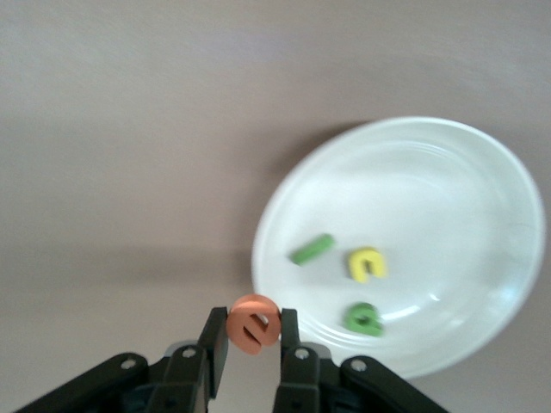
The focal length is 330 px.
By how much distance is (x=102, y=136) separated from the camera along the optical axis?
218 millimetres

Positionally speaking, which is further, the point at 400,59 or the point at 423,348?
the point at 423,348

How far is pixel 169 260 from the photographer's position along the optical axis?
0.810ft

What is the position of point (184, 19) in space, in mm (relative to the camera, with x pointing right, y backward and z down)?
(-56, -199, -114)

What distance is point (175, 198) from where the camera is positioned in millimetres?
233

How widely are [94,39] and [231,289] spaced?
7.49 inches

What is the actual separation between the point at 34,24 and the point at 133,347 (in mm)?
236

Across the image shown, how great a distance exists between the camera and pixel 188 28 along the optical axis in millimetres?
201

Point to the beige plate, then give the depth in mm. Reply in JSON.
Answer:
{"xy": [448, 172], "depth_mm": 226}

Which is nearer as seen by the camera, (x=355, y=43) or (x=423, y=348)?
(x=355, y=43)

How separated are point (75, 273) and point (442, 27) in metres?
0.304

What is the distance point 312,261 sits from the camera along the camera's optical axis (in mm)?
246

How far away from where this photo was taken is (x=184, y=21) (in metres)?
0.199

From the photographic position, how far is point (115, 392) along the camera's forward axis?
0.323ft

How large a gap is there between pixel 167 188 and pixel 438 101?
0.630 feet

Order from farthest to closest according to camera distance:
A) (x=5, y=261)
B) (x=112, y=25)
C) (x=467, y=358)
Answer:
1. (x=467, y=358)
2. (x=5, y=261)
3. (x=112, y=25)

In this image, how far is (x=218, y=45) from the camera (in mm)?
204

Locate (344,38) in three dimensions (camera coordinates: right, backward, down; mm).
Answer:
(42, -206, -105)
